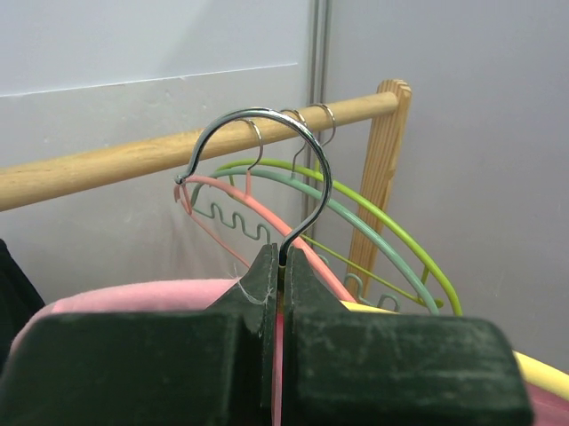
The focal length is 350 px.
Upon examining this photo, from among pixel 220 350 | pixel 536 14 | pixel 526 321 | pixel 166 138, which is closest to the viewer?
pixel 220 350

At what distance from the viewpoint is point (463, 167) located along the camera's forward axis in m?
0.600

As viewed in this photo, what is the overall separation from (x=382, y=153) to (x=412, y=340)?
0.494 m

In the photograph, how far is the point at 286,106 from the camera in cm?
70.7

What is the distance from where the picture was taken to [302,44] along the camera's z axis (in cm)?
68.1

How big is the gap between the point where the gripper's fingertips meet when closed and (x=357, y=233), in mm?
463

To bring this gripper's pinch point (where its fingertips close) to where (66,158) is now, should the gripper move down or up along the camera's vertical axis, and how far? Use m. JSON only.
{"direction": "up", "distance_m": 0.058}

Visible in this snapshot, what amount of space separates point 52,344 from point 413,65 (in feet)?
2.205

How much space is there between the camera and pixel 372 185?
53.5 centimetres

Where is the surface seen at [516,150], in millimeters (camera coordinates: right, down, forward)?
(361, -100, 537)

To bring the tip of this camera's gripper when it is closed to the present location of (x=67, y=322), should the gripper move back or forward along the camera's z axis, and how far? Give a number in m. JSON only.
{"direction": "back", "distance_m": 0.116}

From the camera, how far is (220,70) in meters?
0.572

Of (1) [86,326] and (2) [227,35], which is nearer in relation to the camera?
(1) [86,326]

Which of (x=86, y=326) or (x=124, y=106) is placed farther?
(x=124, y=106)

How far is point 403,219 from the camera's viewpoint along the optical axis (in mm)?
719

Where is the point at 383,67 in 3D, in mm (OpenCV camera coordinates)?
(181, -270, 635)

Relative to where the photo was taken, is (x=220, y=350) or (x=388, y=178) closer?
(x=220, y=350)

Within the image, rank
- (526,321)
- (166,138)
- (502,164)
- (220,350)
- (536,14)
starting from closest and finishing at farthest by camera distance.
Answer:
(220,350)
(166,138)
(536,14)
(502,164)
(526,321)

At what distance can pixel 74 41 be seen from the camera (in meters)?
0.418

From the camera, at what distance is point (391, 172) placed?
50.9cm

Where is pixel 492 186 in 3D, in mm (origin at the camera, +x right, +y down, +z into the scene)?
(349, -47, 579)

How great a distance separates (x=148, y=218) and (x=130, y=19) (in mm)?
290

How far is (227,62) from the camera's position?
0.576 m

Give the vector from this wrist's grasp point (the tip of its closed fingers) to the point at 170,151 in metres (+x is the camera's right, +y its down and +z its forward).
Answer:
(-0.092, -0.069, 0.137)

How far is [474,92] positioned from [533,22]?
111 millimetres

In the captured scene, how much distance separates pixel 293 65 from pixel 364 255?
393mm

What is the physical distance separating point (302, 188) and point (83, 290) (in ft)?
1.279
